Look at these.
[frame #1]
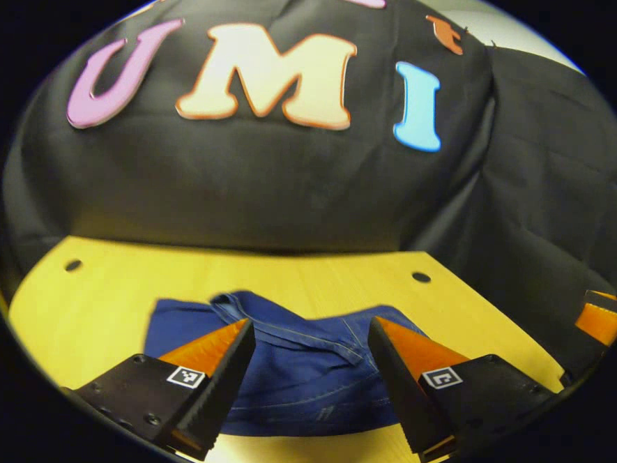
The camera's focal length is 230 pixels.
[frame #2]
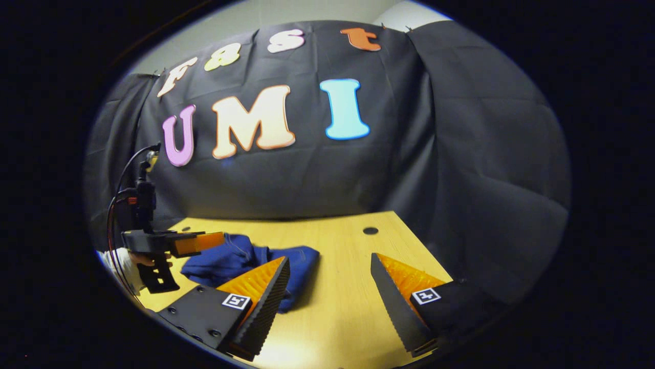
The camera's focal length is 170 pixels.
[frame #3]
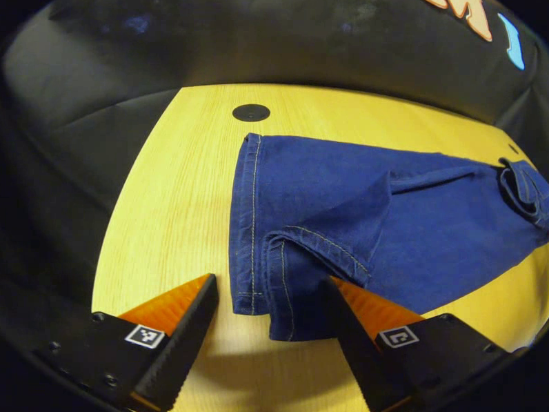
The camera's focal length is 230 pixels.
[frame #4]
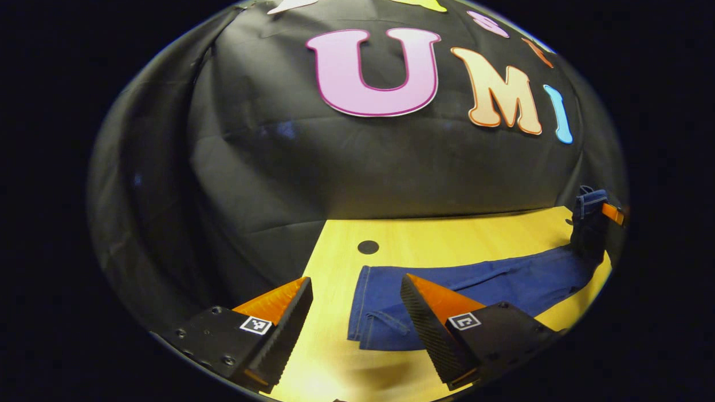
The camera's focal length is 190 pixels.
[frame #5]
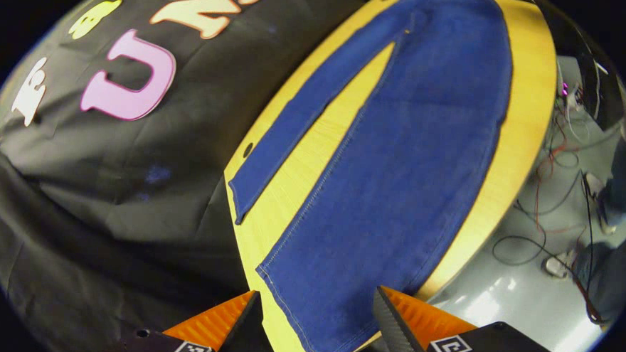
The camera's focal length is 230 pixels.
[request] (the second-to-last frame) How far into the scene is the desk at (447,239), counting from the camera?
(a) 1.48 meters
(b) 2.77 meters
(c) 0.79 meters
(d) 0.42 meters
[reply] d
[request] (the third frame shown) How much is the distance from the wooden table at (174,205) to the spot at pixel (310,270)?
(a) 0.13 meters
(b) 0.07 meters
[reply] a
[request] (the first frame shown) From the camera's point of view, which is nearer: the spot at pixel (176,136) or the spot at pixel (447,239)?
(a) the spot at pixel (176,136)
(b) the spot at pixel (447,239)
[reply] a
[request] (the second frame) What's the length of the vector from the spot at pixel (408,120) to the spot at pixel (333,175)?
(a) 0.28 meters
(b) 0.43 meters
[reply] b
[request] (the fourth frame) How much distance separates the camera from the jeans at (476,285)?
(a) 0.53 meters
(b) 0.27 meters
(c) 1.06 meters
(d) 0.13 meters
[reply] b
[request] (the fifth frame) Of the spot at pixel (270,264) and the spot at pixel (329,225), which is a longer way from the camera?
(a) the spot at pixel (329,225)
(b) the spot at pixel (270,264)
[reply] b
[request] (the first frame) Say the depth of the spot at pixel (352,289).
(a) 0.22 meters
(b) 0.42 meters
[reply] b
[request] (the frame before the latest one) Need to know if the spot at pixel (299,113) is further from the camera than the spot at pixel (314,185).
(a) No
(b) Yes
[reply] a
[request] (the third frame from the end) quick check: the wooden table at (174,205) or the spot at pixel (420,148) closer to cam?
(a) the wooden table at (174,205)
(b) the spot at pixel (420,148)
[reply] a
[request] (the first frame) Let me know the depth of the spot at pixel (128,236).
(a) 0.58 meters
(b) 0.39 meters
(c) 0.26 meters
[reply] b
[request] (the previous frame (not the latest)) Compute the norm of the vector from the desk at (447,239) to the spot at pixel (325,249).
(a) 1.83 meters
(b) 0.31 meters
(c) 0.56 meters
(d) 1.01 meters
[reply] b
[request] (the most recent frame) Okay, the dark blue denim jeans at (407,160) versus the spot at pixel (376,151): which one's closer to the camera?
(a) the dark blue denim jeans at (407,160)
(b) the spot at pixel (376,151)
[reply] a
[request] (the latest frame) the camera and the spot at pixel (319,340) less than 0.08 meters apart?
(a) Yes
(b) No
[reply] b
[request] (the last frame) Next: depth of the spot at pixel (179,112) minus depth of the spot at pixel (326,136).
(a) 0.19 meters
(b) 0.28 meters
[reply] a
